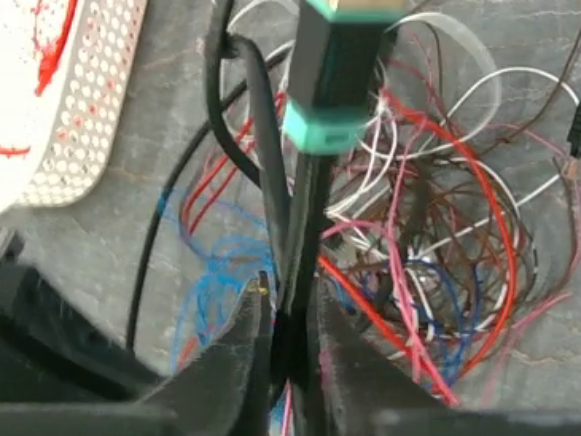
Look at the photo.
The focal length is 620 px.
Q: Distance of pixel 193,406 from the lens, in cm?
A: 7.7 centimeters
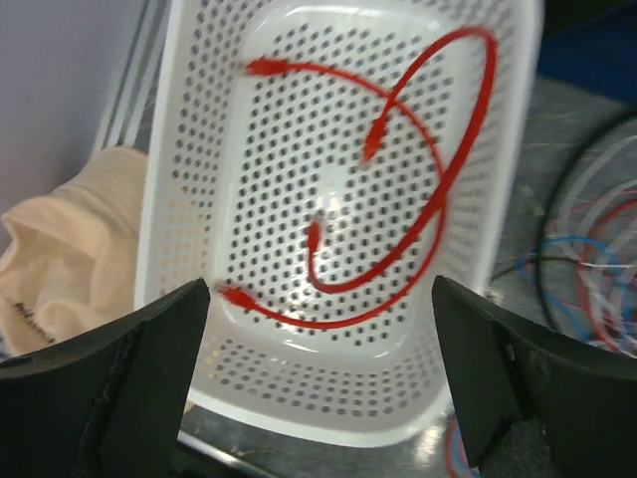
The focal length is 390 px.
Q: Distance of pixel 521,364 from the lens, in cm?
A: 8.2 centimeters
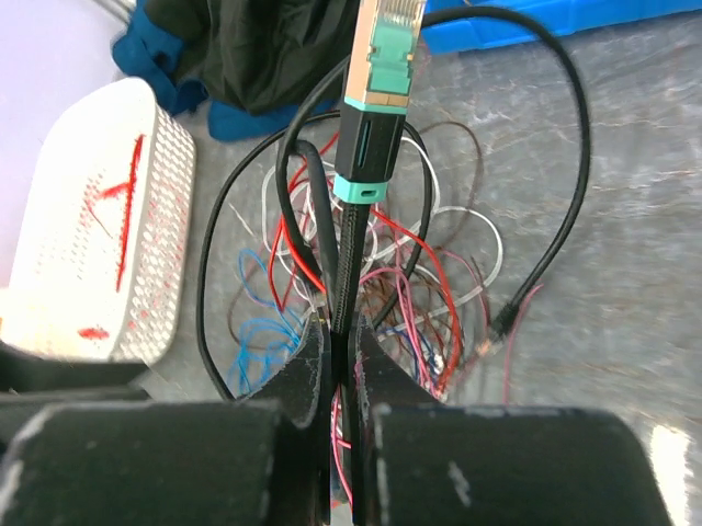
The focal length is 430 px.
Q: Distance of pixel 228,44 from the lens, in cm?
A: 35.4 centimeters
